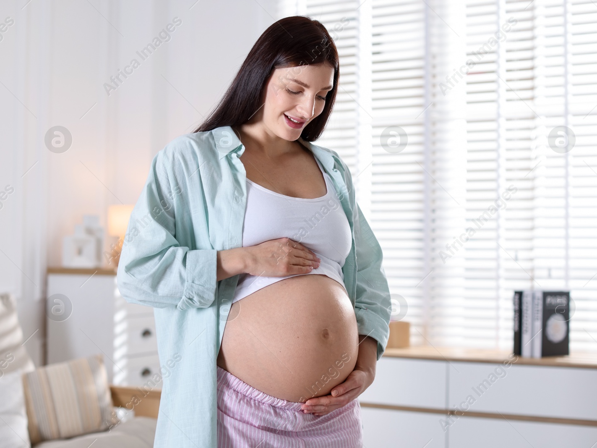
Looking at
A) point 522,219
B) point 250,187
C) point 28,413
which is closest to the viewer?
point 250,187

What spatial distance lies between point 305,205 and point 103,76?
2388mm

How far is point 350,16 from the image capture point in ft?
8.44

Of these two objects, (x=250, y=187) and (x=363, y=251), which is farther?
(x=363, y=251)

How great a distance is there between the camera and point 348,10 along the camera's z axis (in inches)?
101

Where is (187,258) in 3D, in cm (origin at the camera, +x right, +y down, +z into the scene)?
(-17, 5, 83)

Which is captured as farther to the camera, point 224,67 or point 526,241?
point 224,67

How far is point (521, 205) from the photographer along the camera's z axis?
230cm

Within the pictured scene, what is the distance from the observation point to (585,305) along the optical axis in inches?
86.1

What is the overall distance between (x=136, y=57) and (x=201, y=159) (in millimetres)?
2299

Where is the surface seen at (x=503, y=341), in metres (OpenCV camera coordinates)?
(0.90, 0.52, 2.30)

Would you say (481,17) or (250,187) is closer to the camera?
(250,187)

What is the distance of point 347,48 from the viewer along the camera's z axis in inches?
101

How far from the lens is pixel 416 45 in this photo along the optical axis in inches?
97.6

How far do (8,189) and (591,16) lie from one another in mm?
2663

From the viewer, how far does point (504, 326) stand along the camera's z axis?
230 cm

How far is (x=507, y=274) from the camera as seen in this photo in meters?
2.30

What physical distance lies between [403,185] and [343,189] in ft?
4.91

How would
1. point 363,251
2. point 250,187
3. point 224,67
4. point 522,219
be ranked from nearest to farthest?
point 250,187, point 363,251, point 522,219, point 224,67

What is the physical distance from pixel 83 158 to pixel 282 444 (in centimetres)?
235

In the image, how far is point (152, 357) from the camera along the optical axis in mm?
2609

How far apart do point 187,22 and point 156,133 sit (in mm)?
614

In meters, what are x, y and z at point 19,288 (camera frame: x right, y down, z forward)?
(-1.28, 0.30, 2.46)
